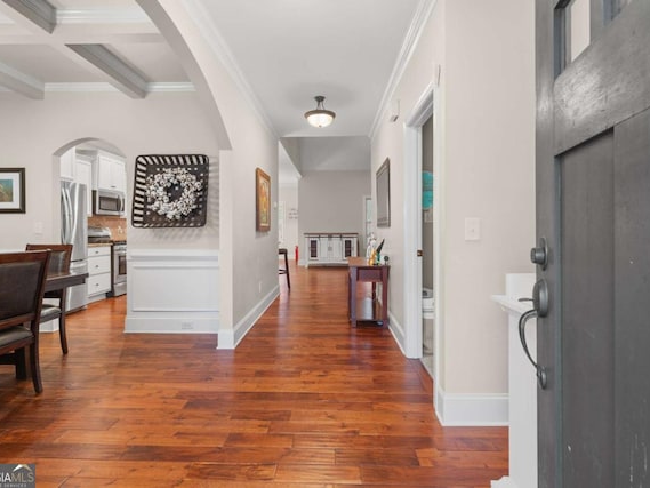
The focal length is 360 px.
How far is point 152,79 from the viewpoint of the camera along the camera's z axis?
143 inches

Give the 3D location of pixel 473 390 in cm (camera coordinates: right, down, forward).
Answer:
(83, 82, 199)

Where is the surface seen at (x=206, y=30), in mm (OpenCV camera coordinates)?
(-871, -1570, 2628)

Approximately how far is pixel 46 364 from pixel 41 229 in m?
1.64

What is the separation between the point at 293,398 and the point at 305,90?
304 centimetres

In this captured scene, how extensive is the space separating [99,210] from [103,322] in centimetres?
213

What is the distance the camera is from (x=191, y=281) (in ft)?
12.5

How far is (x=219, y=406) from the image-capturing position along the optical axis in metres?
2.20

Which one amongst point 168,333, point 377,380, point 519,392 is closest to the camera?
point 519,392

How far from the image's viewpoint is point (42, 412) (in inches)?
84.5

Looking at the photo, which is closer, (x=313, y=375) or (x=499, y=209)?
(x=499, y=209)

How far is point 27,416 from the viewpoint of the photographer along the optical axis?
6.86 feet

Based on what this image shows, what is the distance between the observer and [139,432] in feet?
6.31

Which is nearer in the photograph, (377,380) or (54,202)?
(377,380)

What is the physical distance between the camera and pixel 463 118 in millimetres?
1949

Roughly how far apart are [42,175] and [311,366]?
3.51m

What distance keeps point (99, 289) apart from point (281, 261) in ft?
24.0

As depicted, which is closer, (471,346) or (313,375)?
(471,346)

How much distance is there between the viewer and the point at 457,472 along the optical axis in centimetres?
160

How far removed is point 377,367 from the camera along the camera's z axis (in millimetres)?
2792

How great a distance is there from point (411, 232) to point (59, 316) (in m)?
3.07

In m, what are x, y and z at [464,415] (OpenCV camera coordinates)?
(0.77, 0.95, 1.97)

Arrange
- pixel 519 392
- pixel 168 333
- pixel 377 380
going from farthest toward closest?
pixel 168 333
pixel 377 380
pixel 519 392
